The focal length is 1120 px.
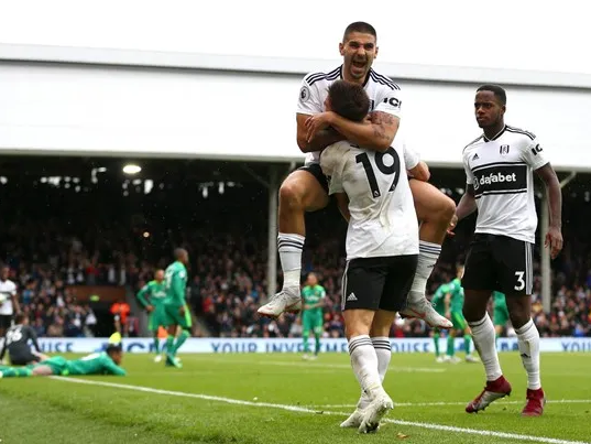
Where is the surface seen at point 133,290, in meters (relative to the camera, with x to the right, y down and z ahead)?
(-5.51, 2.33, 38.10)

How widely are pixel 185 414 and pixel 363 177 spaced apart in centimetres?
296

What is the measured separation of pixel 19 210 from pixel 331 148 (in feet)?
116

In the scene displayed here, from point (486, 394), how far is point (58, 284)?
95.1ft

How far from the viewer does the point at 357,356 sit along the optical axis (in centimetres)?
688

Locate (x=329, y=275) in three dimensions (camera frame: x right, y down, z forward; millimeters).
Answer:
(1242, 1963, 40648)

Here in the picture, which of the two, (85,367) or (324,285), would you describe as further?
(324,285)

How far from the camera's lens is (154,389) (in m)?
13.2

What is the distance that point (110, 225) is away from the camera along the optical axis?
41458mm

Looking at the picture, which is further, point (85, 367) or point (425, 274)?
point (85, 367)

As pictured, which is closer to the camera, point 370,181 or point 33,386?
point 370,181

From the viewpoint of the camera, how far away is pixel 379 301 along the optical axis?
708cm

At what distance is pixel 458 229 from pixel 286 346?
570 inches

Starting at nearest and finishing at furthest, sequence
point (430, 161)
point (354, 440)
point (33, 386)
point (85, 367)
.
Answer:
1. point (354, 440)
2. point (33, 386)
3. point (85, 367)
4. point (430, 161)

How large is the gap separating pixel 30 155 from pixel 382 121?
1136 inches

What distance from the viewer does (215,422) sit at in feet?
26.6

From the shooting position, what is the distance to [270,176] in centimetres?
3732

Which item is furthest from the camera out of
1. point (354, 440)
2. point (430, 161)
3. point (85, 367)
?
point (430, 161)

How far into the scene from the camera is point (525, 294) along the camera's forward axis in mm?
8721

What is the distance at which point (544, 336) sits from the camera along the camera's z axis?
38126mm

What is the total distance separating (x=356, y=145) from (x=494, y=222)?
2213 mm

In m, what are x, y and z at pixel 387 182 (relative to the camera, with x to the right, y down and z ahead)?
(0.58, -0.25, 6.98)

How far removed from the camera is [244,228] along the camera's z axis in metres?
43.2
